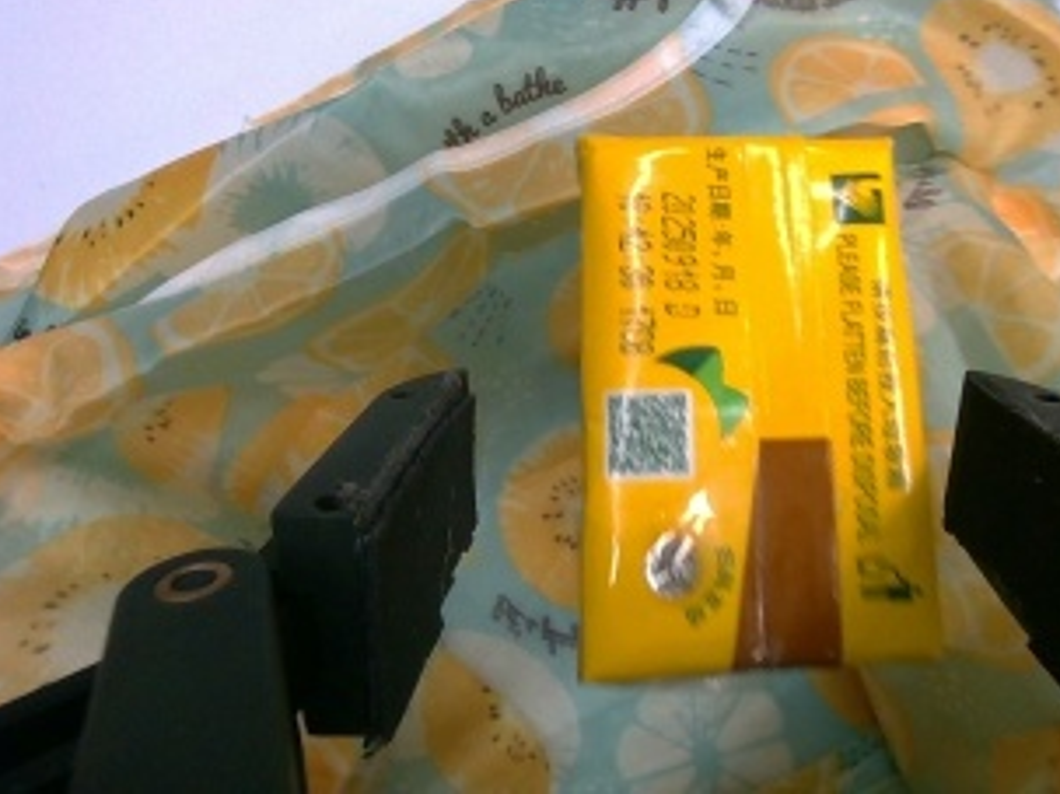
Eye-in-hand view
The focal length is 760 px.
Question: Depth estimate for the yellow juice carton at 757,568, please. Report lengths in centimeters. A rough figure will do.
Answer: Around 8cm.

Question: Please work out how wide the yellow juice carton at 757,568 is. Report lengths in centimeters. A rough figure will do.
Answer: Something like 4cm.

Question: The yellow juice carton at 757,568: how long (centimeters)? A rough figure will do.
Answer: That's around 6cm.

